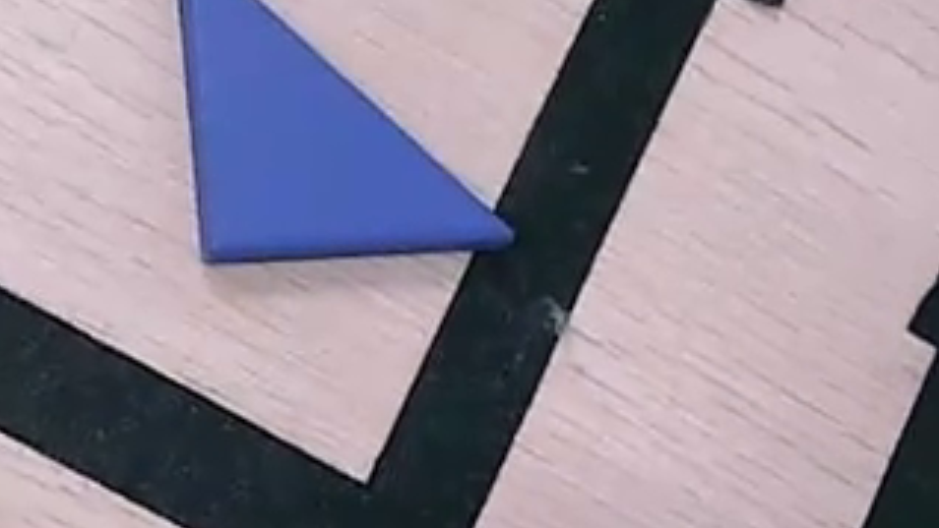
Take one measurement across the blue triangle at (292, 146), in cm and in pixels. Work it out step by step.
Actual size ≈ 3.3 cm
Edges: (202, 247), (350, 83)
Size in the image = √((350 - 202)² + (247 - 83)²) = 221 px
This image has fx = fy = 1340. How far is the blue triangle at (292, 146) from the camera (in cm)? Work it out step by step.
Distance = focal length · actual size / size in the image = 1340 · 3.3 / 221 = 20.0 cm
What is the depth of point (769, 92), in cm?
22.3
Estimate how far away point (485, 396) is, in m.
0.209
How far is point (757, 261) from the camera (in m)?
0.220
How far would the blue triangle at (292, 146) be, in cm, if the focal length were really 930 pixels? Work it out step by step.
Distance = focal length · actual size / size in the image = 930 · 3.3 / 221 = 13.9 cm
